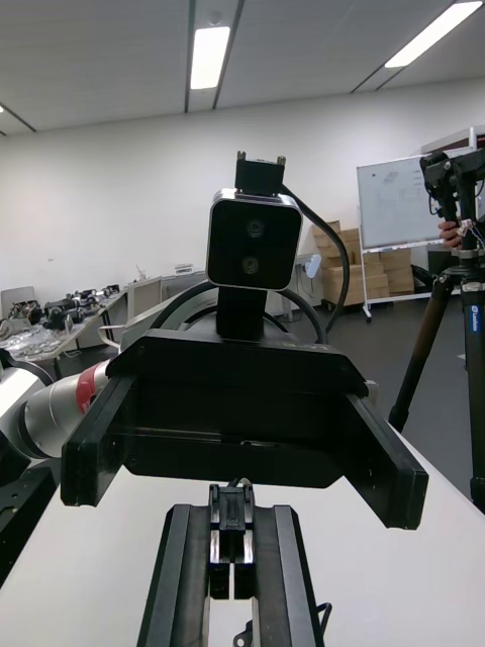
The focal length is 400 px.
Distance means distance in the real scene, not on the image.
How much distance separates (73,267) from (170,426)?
5.33 meters

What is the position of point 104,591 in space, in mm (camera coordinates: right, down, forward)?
(-184, 372, 546)

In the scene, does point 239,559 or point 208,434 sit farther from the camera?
point 208,434

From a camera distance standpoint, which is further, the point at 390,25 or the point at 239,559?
the point at 390,25

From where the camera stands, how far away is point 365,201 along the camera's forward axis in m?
4.50

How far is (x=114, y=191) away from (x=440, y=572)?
5217 mm

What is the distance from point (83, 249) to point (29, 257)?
2.226 ft

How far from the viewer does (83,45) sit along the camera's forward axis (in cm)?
320.2

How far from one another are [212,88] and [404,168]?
228.2 centimetres

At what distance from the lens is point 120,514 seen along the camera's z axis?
2.334ft

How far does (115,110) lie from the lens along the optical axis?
14.953 feet

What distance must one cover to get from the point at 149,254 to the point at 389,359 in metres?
3.20

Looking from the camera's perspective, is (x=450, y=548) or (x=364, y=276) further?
(x=364, y=276)

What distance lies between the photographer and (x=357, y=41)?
3.75 metres

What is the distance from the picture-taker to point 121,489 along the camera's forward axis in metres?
0.79

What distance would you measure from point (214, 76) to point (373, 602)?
4.57m

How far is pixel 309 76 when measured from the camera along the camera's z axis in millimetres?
4363

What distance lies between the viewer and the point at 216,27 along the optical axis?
10.373 feet

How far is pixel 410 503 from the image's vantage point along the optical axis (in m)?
0.12

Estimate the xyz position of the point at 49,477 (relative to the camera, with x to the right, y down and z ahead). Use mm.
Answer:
(-943, 769, 1978)

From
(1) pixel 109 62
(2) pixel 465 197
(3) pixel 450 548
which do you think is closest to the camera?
(3) pixel 450 548

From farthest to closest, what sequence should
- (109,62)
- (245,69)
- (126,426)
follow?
(245,69) > (109,62) > (126,426)

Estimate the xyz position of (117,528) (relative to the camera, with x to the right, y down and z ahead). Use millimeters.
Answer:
(-203, 348, 673)
